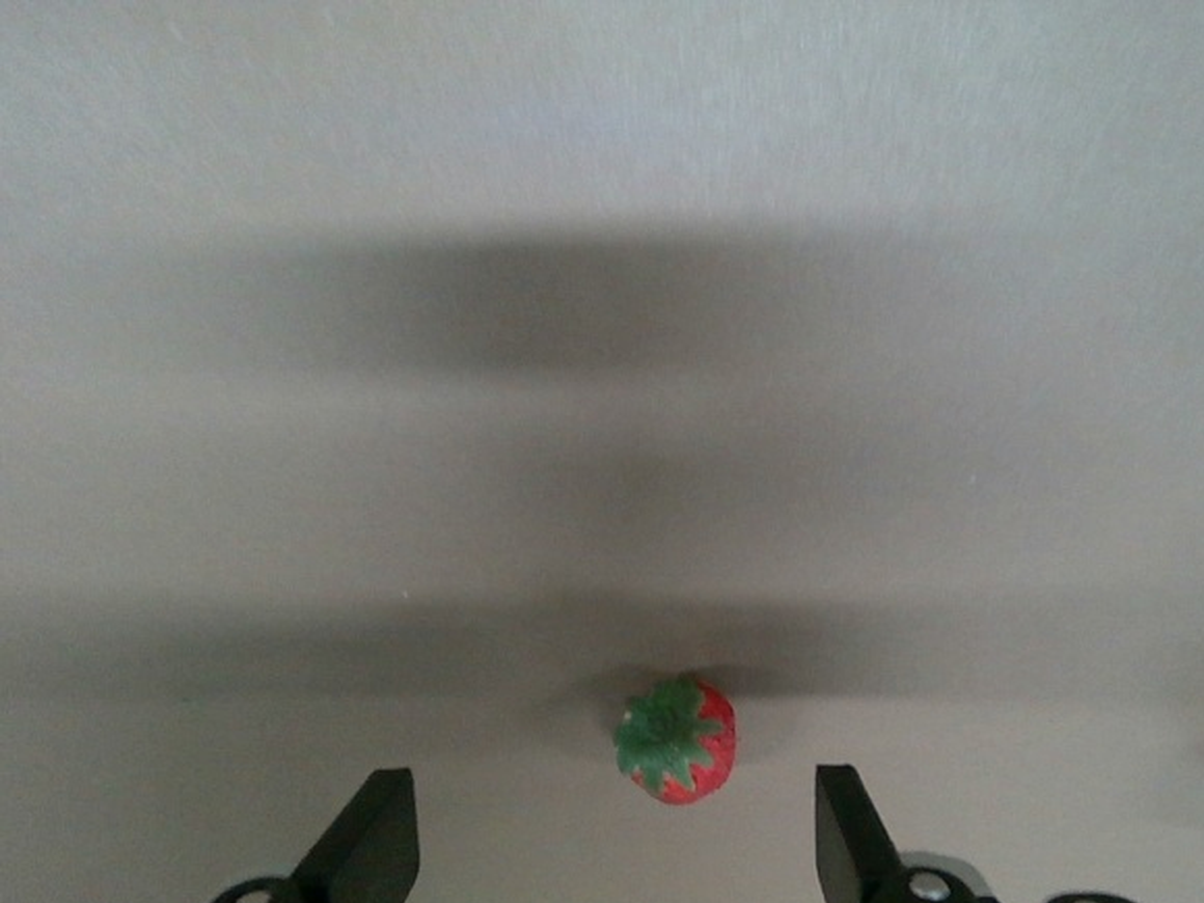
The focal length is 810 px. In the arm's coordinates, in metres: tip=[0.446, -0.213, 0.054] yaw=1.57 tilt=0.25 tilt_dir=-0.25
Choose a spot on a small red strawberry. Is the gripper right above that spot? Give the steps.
Small red strawberry: at (679, 740)
Spot straight below the gripper: (641, 645)
Offset right in the picture: about 0.011 m
Offset up in the picture: about -0.015 m
Picture right, in the arm's axes = (cos(yaw), sin(yaw)) = (cos(1.57), sin(1.57)) = (0.001, 1.000)
Picture up, in the arm's axes = (-sin(yaw), cos(yaw)) = (-1.000, 0.001)
Move = offset right * picture right + offset up * picture up = 0.011 * (0.001, 1.000) + (-0.015) * (-1.000, 0.001) = (0.015, 0.011) m
Target = tip + move = (0.446, -0.213) + (0.015, 0.011) = (0.461, -0.202) m
Length of the move = sqrt(0.015^2 + 0.011^2) = 0.019 m
Lined up (within 0.02 m)? 0.019 < 0.02, so yes
